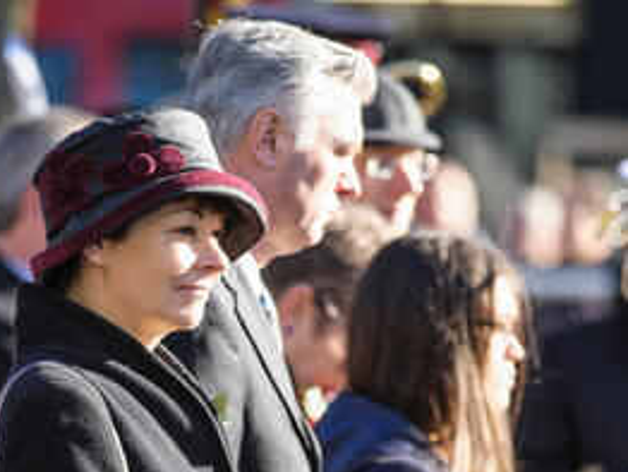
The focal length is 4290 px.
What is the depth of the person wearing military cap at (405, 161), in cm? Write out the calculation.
Edge pixels: (405, 85), (394, 232)
True size ≈ 29.9 cm
Size in the image = √((405 − 394)² + (232 − 85)²) = 147 px
Distance from the camera = focal length × true size / size in the image = 4290 × 29.9 / 147 = 872.6 cm
